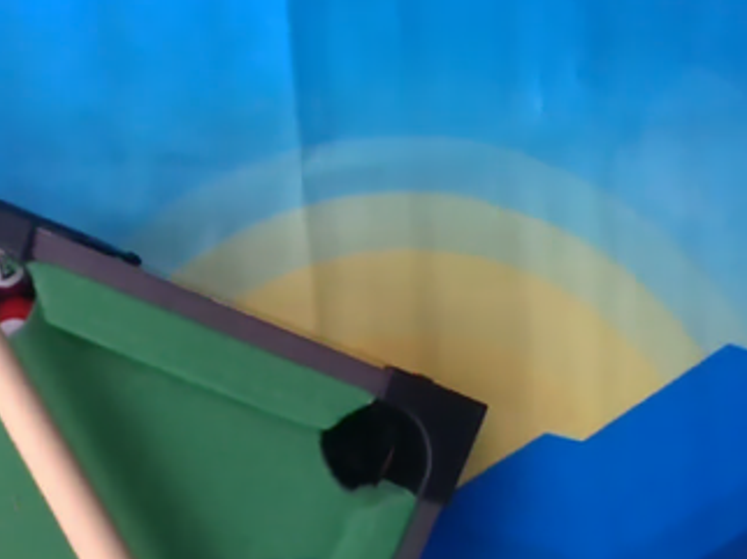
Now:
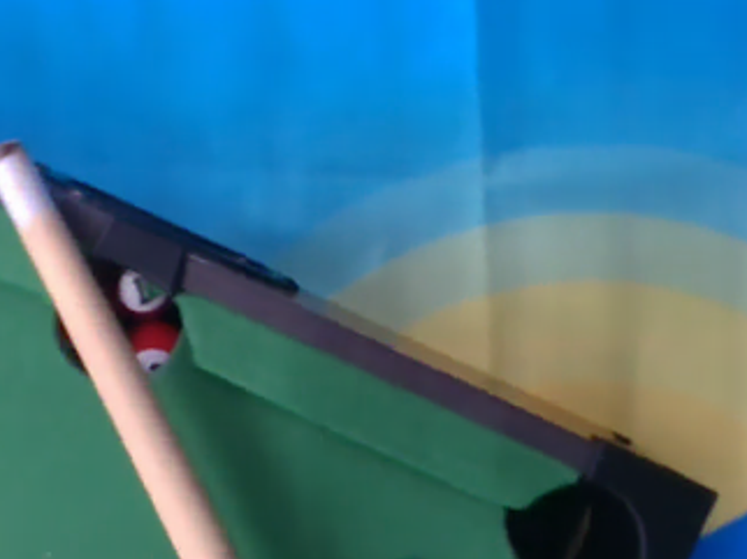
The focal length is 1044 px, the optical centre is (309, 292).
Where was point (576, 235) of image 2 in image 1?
[381, 210]
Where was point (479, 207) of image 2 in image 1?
[298, 191]
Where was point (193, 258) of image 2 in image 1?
[41, 231]
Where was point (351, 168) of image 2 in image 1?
[186, 159]
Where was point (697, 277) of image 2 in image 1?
[484, 242]
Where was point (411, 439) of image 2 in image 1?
[234, 375]
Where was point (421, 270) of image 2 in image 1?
[251, 245]
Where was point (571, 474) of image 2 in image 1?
[368, 396]
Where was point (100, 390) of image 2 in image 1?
out of view
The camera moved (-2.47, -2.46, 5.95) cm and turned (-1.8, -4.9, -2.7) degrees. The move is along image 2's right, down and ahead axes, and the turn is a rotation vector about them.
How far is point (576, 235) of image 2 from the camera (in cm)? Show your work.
In image 1: (381, 210)
Lens distortion: small
Corrected for the turn = (381, 210) rotated by (1.8, 4.9, 2.7) degrees = (476, 182)
Parallax in x = 476 − 576 = -100 px
Pixels from centre = 476 − 309 = 167 px
Depth = (focal length × move right − pixels from centre × move ahead) ÷ parallax = (1044 × (-2.47) − 167 × 5.95) ÷ (-100) = (-2578.68 − 993.65) ÷ (-100) = -3572.33 ÷ (-100) = 35.7 cm
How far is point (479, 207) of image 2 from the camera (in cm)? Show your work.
In image 1: (298, 191)
Lens distortion: small
Corrected for the turn = (298, 191) rotated by (1.8, 4.9, 2.7) degrees = (393, 159)
Parallax in x = 393 − 479 = -86 px
Pixels from centre = 393 − 309 = 84 px
Depth = (focal length × move right − pixels from centre × move ahead) ÷ parallax = (1044 × (-2.47) − 84 × 5.95) ÷ (-86) = (-2578.68 − 499.8) ÷ (-86) = -3078.48 ÷ (-86) = 35.8 cm
